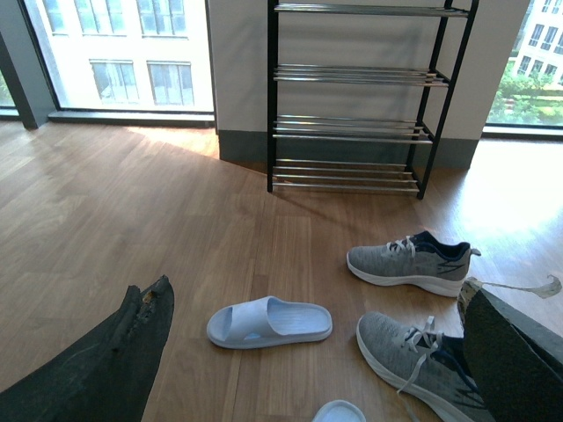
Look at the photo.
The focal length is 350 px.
(1) Let me know the depth of pixel 357,396. [m]
Solution: 0.58 m
(2) I'm checking: the slide at 268,321 further than 1 m from the camera? Reply YES or NO.
Solution: NO
(3) Which is at less depth: pixel 105,184 or pixel 192,92?
Solution: pixel 105,184
(4) Pixel 357,396 to the slide at 268,321, how far (m)?
Solution: 0.19 m
(5) What's the distance from my viewpoint to pixel 125,309 (m)?
Solution: 0.08 m
(6) Estimate depth: pixel 146,119. [m]
Solution: 1.61 m
(7) Is the camera more than 1 m away from pixel 158,64? Reply YES or NO.
Solution: YES
